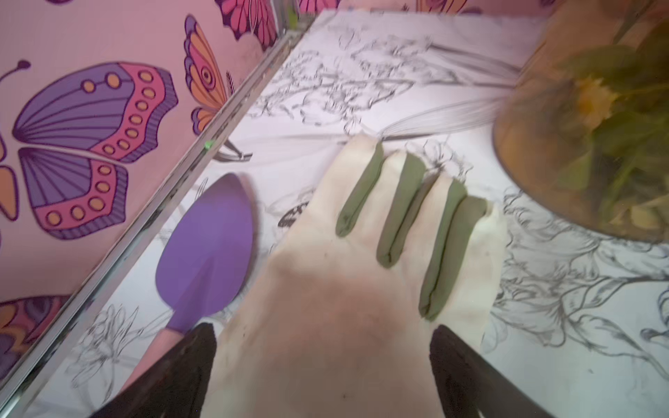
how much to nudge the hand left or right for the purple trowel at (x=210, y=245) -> 8 centimeters to the left, approximately.
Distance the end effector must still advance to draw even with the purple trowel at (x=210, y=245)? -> Something like 8 centimeters.
